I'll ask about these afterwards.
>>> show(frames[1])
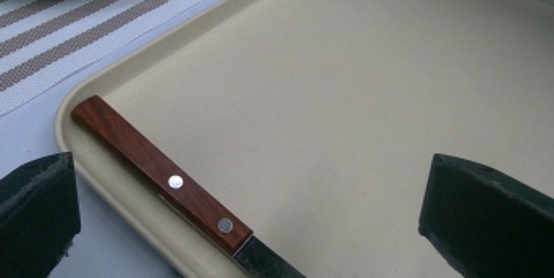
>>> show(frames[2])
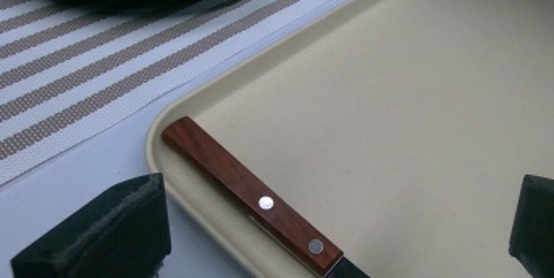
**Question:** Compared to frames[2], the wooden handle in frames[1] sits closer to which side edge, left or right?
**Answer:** Left.

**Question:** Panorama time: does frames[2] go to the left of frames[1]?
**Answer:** Yes.

